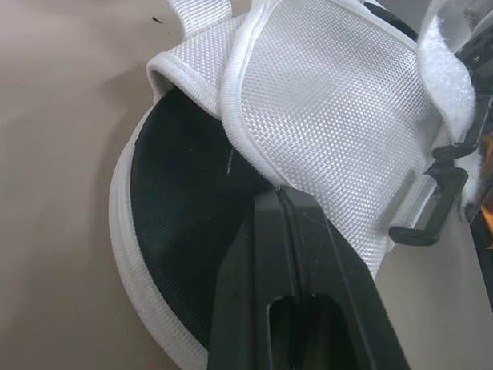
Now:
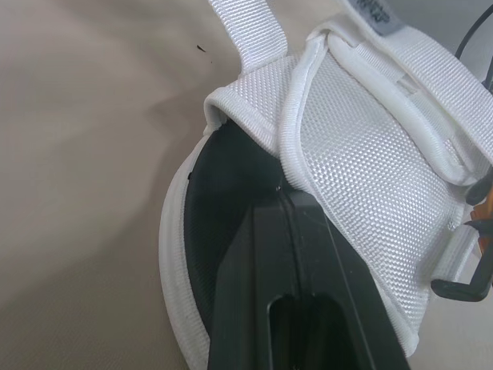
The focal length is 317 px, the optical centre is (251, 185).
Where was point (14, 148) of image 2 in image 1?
out of view
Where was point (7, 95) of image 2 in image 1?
out of view
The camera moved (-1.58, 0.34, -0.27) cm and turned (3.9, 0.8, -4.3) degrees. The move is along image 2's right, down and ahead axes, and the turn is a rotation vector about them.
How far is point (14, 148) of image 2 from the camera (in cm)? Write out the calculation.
Match in image 1: out of view, so can't triangulate
Depth by eye ≈ 9.5 cm
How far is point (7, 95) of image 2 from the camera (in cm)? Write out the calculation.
Match in image 1: out of view, so can't triangulate
Depth by eye ≈ 10.2 cm
